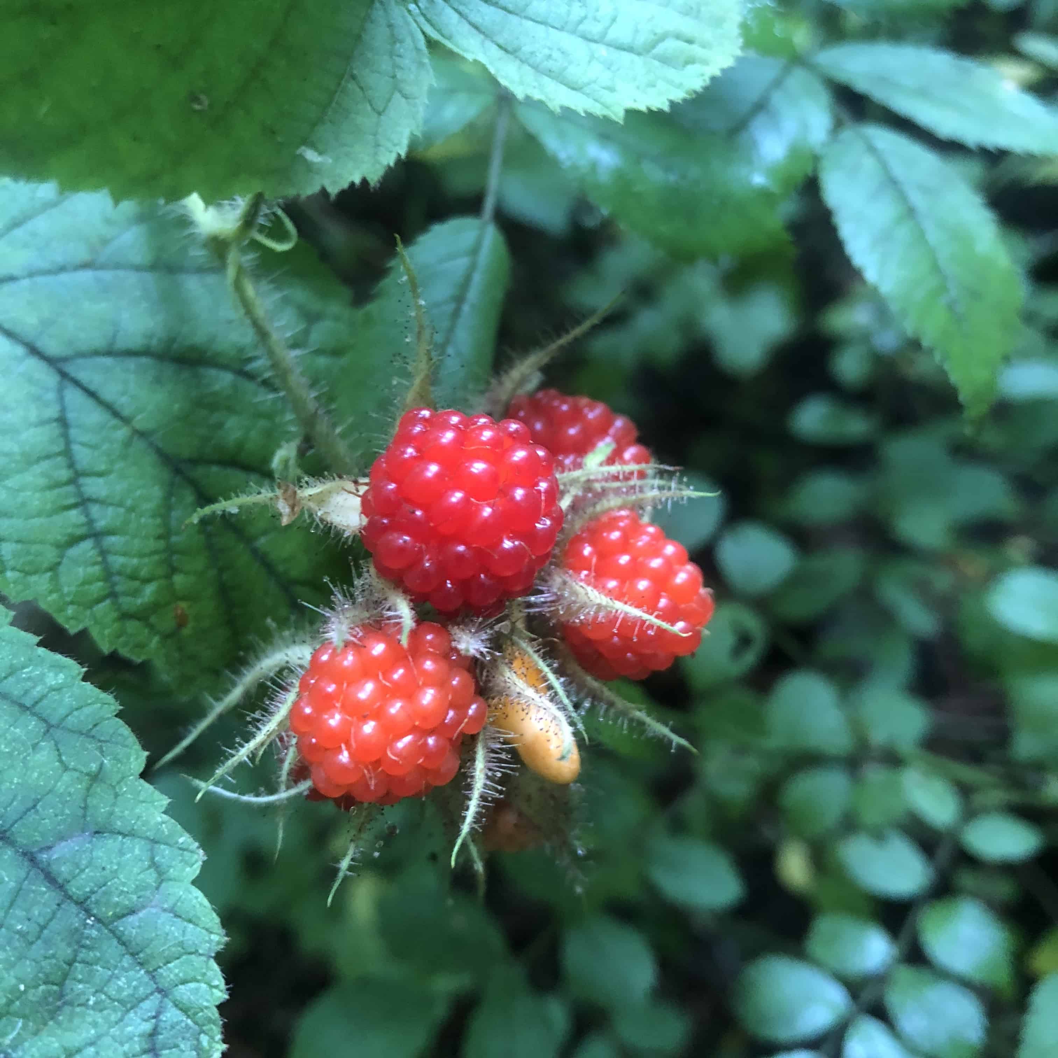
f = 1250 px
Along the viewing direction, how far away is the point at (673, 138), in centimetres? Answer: Approx. 12.1 centimetres.
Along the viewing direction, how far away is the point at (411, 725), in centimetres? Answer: Approx. 8.5 centimetres.
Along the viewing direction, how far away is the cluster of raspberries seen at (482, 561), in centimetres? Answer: Approx. 8.8 centimetres.
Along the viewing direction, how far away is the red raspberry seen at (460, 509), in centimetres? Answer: Approx. 8.7 centimetres.
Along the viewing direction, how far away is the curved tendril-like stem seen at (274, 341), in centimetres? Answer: Approx. 10.1 centimetres.
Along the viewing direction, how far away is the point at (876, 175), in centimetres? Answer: Approx. 12.1 centimetres.
